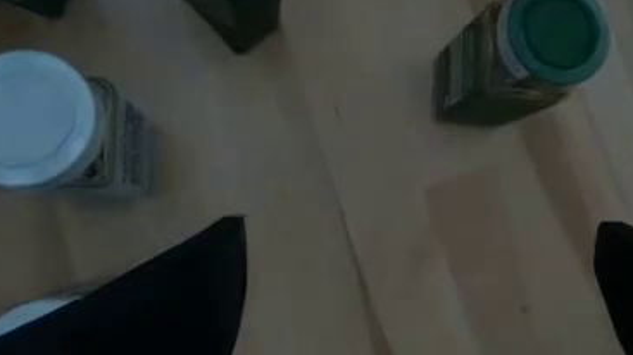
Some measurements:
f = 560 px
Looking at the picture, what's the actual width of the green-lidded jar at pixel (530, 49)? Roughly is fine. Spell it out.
Five centimetres
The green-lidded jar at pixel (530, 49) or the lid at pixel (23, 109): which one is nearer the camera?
The lid
